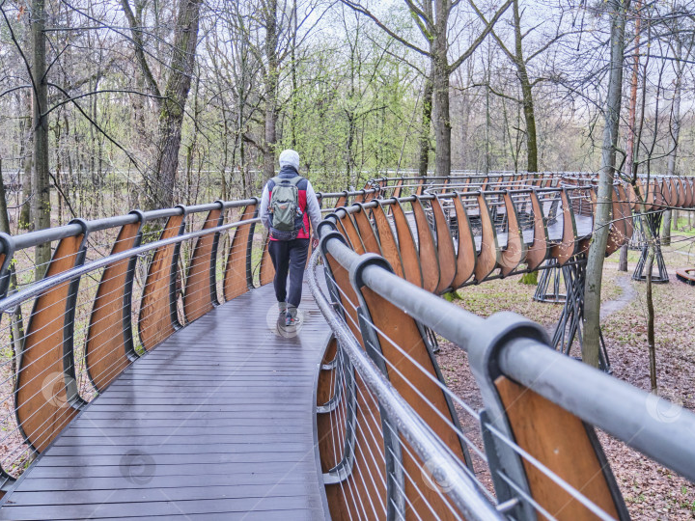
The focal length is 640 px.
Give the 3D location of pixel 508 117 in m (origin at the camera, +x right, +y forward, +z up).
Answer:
(9.95, 39.50, 8.88)

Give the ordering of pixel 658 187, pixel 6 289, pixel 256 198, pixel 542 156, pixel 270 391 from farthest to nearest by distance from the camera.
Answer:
pixel 542 156, pixel 658 187, pixel 256 198, pixel 270 391, pixel 6 289

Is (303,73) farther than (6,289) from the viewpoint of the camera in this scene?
Yes

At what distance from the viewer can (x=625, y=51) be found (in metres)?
10.8

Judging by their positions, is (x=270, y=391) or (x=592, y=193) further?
(x=592, y=193)

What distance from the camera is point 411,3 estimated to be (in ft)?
67.8

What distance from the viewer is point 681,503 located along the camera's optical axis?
1019 centimetres

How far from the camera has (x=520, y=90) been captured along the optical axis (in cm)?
2853

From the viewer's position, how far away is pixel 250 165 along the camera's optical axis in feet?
79.3

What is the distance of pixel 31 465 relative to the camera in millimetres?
3258

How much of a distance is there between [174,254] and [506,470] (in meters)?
5.37

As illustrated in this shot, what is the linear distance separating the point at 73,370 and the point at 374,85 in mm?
19792

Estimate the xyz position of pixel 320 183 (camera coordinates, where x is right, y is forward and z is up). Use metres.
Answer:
(-0.97, 23.08, 2.79)

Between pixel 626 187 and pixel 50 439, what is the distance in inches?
692

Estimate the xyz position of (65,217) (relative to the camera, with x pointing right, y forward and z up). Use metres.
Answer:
(-10.93, 24.48, 1.66)

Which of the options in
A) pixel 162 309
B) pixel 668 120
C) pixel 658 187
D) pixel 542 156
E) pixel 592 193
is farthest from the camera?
pixel 542 156

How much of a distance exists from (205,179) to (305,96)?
485 cm

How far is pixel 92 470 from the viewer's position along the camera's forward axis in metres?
3.24

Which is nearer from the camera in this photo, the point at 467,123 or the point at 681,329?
the point at 681,329

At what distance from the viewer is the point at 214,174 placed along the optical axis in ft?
75.6

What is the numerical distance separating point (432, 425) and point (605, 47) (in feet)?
33.0

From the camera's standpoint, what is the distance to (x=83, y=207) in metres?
18.9

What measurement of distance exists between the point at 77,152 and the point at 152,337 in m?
15.4
